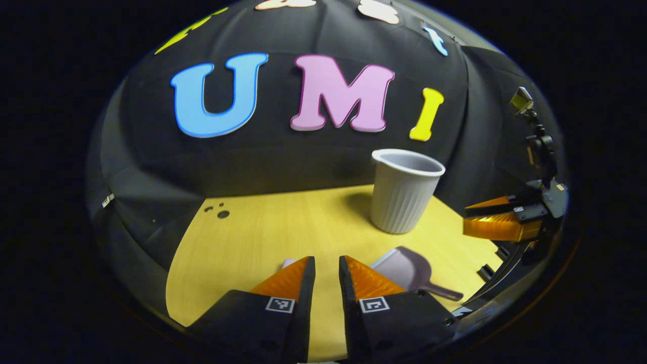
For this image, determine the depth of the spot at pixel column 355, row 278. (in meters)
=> That's 0.101 meters.
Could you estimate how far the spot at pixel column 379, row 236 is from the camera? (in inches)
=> Around 17.7 inches.
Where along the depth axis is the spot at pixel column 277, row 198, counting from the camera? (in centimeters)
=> 61.9 centimeters, roughly.
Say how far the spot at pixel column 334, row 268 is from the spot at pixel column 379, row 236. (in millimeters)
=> Best guess: 184 millimeters.
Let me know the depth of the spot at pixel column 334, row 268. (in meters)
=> Close to 0.347 meters.
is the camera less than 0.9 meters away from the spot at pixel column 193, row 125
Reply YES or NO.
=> YES.
